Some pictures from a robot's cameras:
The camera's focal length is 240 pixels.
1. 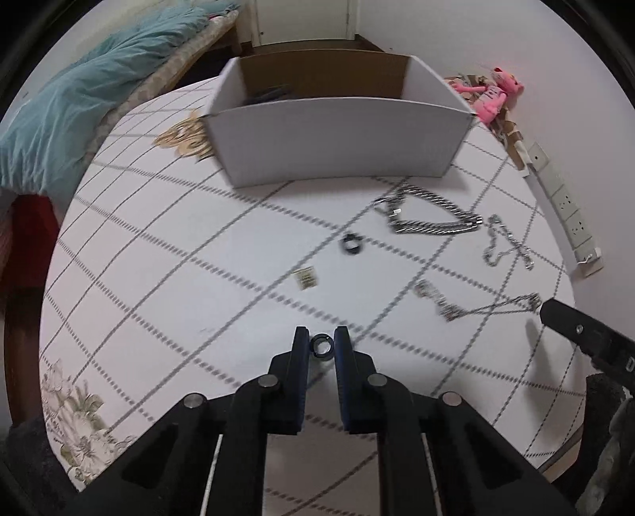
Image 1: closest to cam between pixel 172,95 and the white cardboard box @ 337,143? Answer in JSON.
{"result": "white cardboard box @ 337,143"}
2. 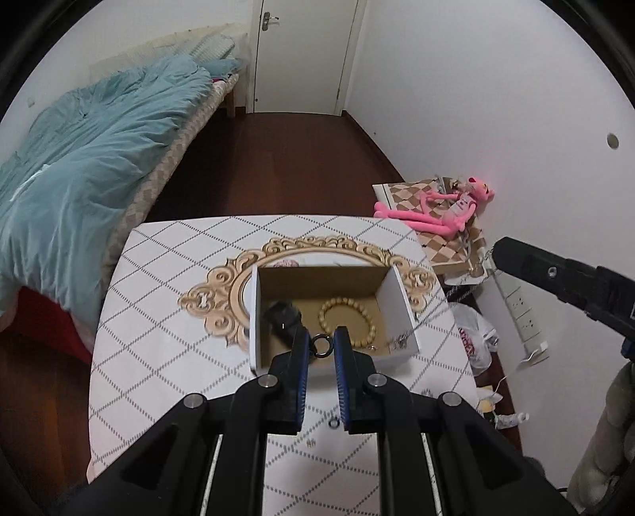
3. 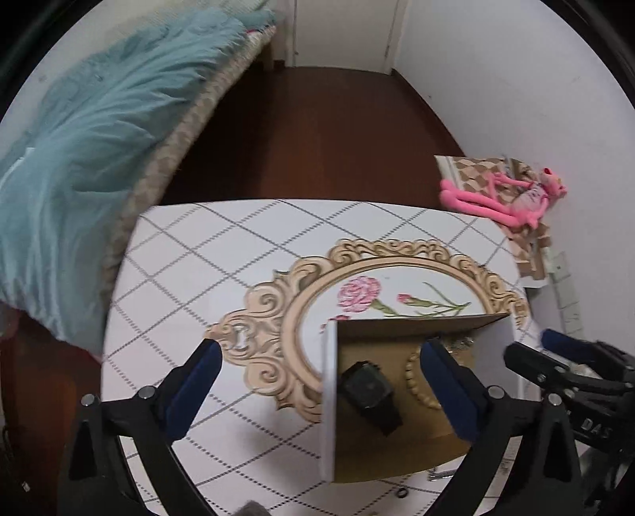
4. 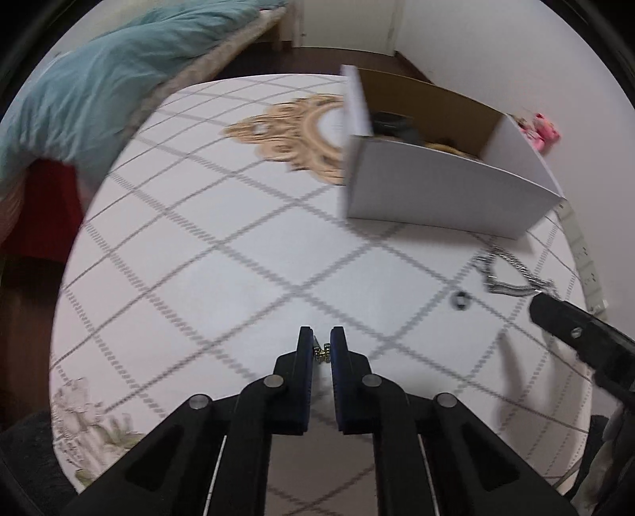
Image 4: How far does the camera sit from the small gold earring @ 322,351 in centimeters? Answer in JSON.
{"result_cm": 13.1}
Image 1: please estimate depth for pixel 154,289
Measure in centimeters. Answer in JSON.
{"result_cm": 14.4}
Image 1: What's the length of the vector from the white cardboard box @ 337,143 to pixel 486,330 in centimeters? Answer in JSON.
{"result_cm": 16.2}
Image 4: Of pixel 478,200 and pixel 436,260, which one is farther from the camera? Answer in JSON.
{"result": "pixel 436,260"}
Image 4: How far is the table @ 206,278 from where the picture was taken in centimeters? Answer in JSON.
{"result_cm": 14.7}
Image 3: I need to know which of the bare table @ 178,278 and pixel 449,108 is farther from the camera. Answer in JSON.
{"result": "pixel 449,108"}
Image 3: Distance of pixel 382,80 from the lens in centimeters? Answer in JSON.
{"result_cm": 154.8}
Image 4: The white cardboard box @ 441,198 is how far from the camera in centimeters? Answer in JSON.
{"result_cm": 14.2}
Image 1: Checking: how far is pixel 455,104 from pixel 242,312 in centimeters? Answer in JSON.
{"result_cm": 21.4}
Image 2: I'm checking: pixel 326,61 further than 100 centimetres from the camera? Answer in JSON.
{"result": true}
